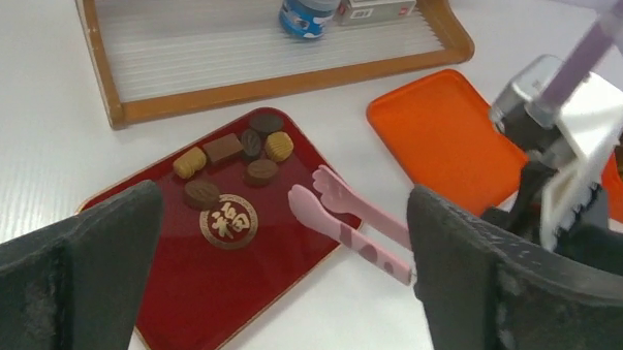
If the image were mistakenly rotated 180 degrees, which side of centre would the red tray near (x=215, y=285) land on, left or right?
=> right
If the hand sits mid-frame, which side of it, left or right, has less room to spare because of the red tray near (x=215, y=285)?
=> left
